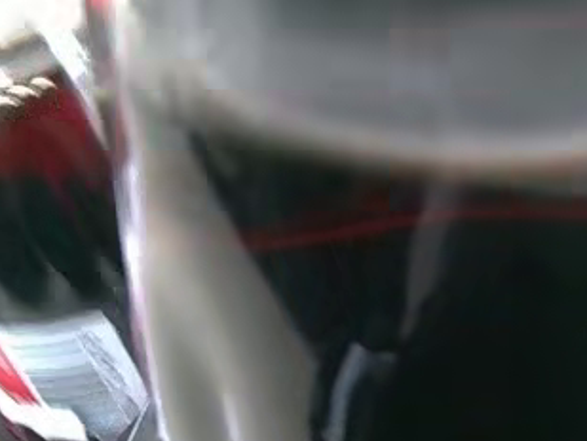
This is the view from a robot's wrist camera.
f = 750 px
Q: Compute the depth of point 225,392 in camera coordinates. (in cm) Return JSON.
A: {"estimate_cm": 5.7}
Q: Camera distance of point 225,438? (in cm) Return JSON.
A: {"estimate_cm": 5.8}
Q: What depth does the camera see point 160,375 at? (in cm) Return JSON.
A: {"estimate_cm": 6.2}
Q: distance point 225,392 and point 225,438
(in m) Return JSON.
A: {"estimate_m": 0.004}
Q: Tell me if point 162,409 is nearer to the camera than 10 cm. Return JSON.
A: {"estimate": true}
